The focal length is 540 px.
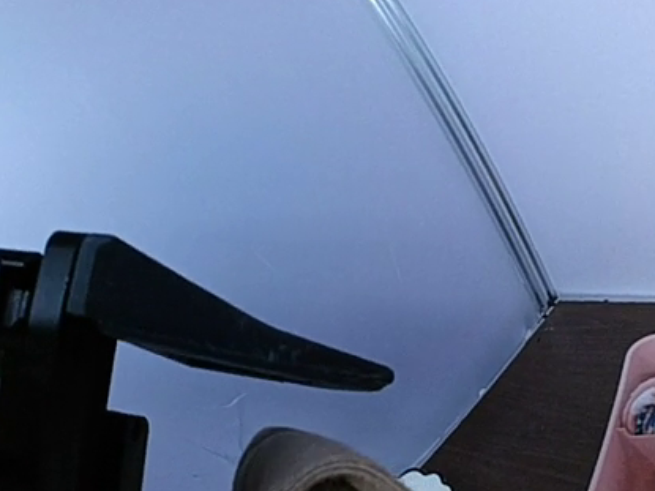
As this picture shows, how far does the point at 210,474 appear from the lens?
565mm

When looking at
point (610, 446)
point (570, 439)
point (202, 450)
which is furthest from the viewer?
point (202, 450)

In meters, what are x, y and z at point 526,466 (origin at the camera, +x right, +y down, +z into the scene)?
(0.219, 0.239, 0.524)

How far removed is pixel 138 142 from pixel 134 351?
224mm

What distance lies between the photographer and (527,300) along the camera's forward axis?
826mm

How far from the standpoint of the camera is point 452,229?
755mm

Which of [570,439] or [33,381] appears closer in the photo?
[33,381]

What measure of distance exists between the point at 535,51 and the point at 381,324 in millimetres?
402

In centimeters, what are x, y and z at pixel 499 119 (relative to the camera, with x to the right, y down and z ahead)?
(23.9, -17.9, 71.0)

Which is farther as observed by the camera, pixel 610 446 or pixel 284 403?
pixel 284 403

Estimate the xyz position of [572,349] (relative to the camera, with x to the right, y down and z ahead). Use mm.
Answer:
(328, 135, 657)

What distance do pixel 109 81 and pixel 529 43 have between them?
0.494 meters

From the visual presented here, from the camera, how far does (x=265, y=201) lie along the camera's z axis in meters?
0.621

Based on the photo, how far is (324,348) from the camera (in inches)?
4.74

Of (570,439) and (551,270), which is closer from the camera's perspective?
(570,439)

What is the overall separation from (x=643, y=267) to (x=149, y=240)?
63.3 centimetres

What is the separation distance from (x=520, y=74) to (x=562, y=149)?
0.113 meters

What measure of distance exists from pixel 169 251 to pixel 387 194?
0.971 feet

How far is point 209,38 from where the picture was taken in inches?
23.51

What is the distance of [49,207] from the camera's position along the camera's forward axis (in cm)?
50.2

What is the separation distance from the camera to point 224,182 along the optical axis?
59.8 cm

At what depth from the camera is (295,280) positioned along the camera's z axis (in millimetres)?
632

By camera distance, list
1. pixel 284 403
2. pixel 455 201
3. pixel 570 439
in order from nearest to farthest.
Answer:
1. pixel 570 439
2. pixel 284 403
3. pixel 455 201
